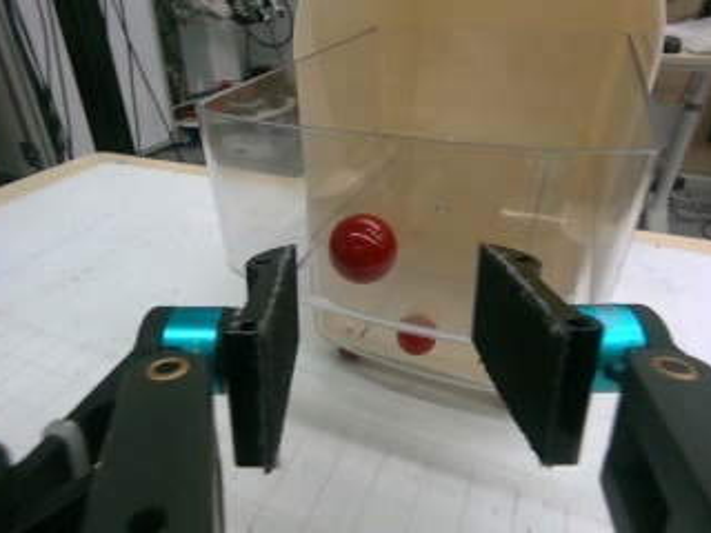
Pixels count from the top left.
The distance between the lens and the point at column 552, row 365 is 3.0 inches.
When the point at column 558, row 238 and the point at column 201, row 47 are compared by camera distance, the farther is the point at column 201, row 47.
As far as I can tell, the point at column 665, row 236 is 16.4 inches from the camera.
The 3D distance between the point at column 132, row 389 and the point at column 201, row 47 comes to 119.5 inches.
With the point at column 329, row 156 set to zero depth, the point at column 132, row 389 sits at -2.9 inches.
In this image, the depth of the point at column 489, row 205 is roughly 4.6 inches.
